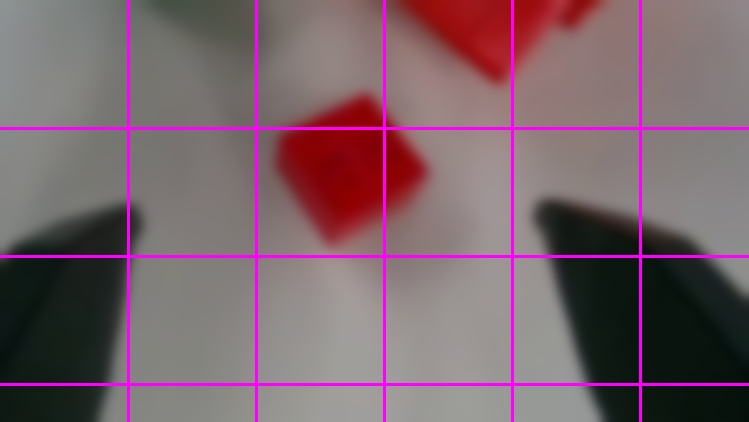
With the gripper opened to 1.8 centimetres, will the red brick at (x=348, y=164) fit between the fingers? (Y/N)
N
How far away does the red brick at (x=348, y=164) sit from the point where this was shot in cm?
16.5
